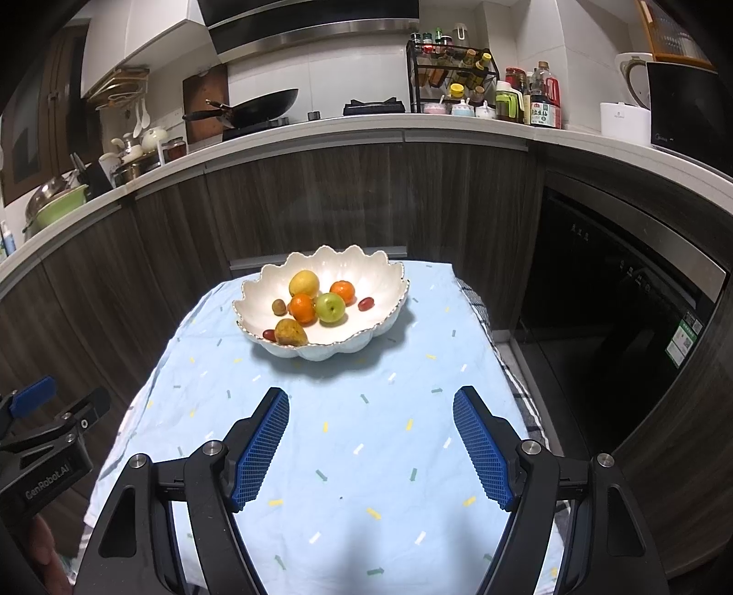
Prompt: Depth reading at the surface at [563, 134]? Use cm. No need to be exact. Digits only.
Response: 43

Prompt: Depth reading at the surface at [375, 89]? Use cm. No need to be exact. Digits only.
Response: 94

Prompt: Depth reading at the surface at [282, 208]? Use cm. No need to be exact. Digits only.
Response: 75

Prompt: Depth reading at the surface at [323, 493]? Use cm. No need to be exact. Digits only.
Response: 24

Prompt: Depth reading at the surface at [373, 290]? Use cm. No need to be exact. Digits only.
Response: 51

Prompt: Depth reading at the surface at [300, 322]? Use cm. No need to be exact. Digits only.
Response: 46

Prompt: How far does the surface at [161, 438] lie from the point of view of this shot? Use cm. No need to be exact. Digits only.
Response: 28

